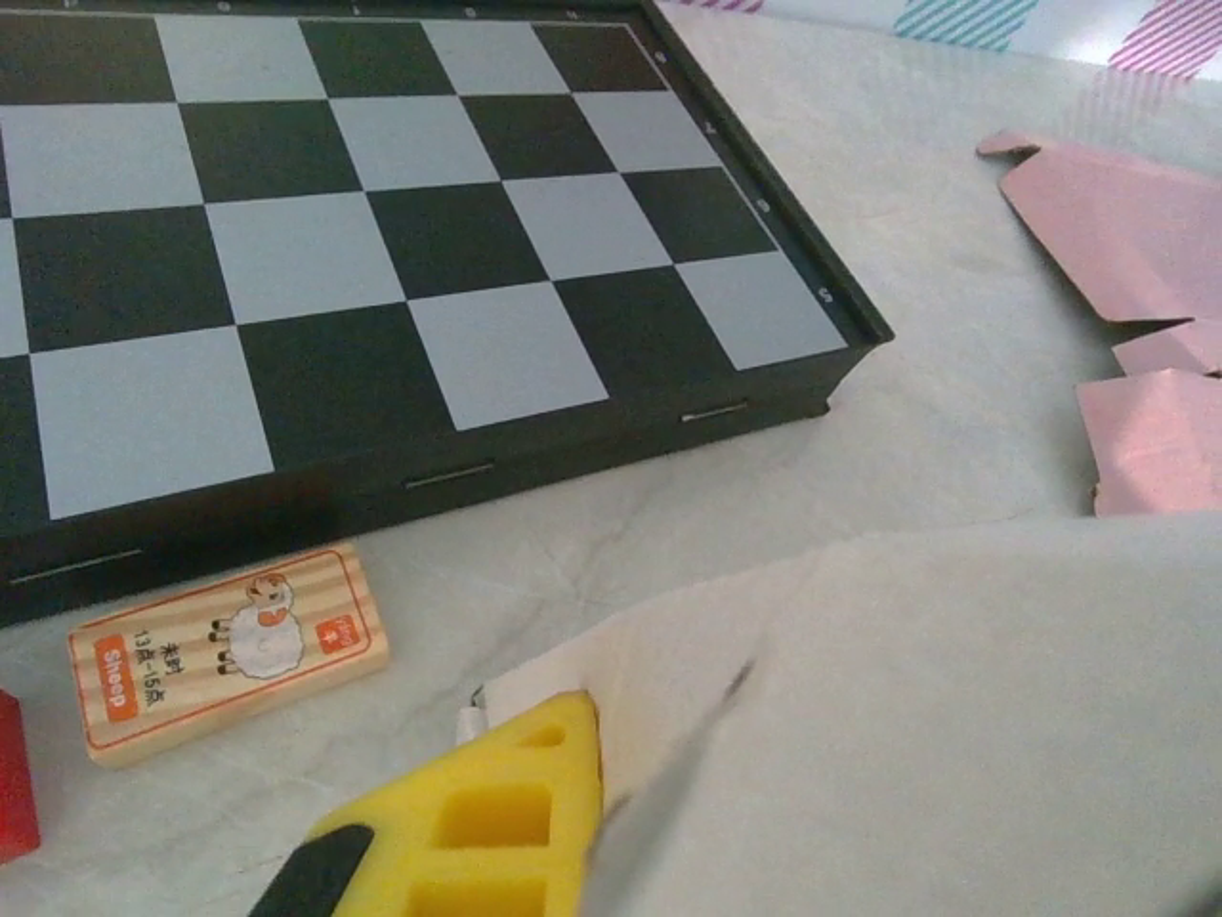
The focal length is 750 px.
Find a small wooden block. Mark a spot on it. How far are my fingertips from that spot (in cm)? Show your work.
Where the fingertips would meet: pixel (606, 744), depth ≈ 9.3 cm
Small wooden block: pixel (180, 667), depth ≈ 15.5 cm
Ahead = object depth − fingertip depth = 15.5 − 9.3 = 6.2 cm
Right of the fingertips ≈ -8.8 cm
Down from the fingertips ≈ 0.8 cm
Distance = √(ahead² + right² + down²) = √(6.2² + (-8.8)² + 0.8²) = 10.8 cm
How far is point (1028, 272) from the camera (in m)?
0.341
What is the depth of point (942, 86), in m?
0.417
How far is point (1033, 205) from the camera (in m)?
0.364
